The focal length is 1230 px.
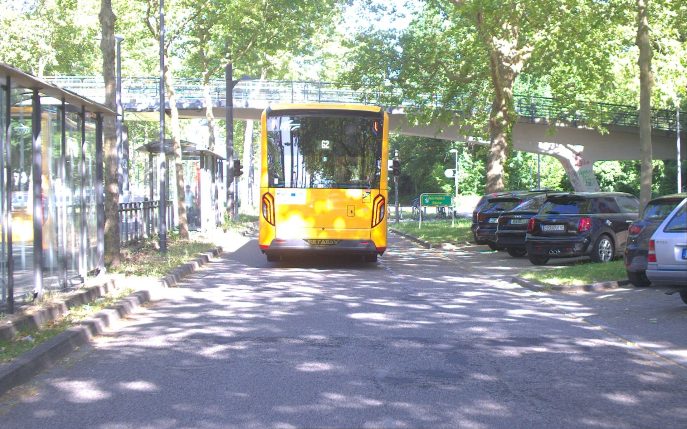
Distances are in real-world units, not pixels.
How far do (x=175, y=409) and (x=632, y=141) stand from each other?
53.1 meters

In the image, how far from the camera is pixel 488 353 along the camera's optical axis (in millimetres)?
11900

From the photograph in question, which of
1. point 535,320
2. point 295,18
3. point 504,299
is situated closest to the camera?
point 535,320

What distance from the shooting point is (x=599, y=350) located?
12.2 meters

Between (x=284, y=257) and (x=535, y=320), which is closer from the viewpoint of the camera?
(x=535, y=320)

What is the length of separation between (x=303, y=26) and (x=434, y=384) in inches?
1379

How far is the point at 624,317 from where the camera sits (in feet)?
49.1

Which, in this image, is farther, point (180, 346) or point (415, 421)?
point (180, 346)

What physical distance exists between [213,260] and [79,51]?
4771 cm

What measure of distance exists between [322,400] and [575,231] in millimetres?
15492

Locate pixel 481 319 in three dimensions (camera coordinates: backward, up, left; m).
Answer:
(-15.03, -1.33, -1.71)

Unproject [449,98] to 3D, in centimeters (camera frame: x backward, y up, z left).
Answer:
(-5693, 514, -502)

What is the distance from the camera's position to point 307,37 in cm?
4409

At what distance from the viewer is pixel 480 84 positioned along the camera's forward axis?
46378mm

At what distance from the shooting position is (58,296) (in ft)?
45.5

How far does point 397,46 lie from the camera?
4522cm

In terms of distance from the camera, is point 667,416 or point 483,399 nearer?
point 667,416

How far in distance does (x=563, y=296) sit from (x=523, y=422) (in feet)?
32.9

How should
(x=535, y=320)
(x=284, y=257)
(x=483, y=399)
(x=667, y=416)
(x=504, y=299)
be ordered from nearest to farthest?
1. (x=667, y=416)
2. (x=483, y=399)
3. (x=535, y=320)
4. (x=504, y=299)
5. (x=284, y=257)

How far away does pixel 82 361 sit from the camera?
36.0 ft

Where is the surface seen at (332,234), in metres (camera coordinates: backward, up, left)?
(-23.47, -0.47, 0.17)

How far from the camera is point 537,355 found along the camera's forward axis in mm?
11752

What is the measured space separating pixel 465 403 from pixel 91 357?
155 inches
